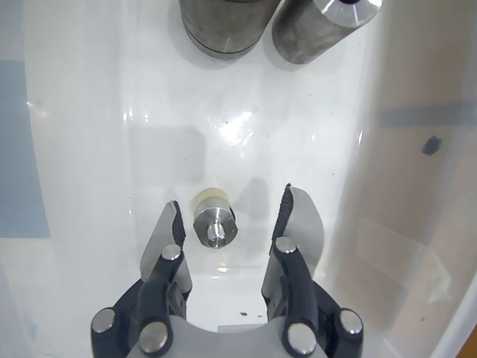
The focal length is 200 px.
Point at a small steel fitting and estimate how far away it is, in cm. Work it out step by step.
Location: (214, 224)
Endpoints: (193, 226), (232, 211)
Size in the image = sqrt((232 - 193)^2 + (226 - 211)^2) = 42 px
True size: about 2.4 cm
Distance from the camera = focal length * true size / size in the image = 200 * 2.4 / 42 = 11.4 cm
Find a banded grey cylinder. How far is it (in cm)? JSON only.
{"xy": [227, 25], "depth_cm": 8.6}
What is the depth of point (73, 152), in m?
0.126
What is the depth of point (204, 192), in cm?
14.7
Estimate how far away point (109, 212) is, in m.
0.143
